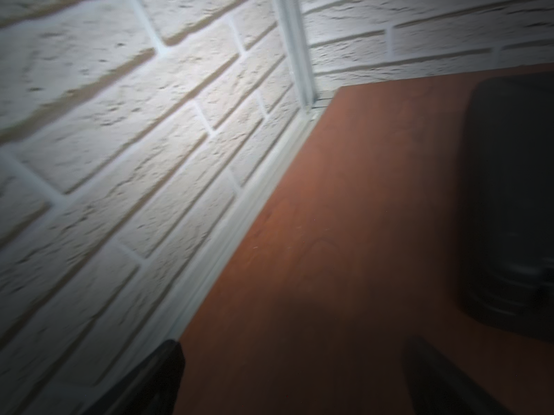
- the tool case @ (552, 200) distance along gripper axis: 5 cm.
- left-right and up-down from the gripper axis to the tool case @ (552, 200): Right by 13 cm, up by 4 cm.
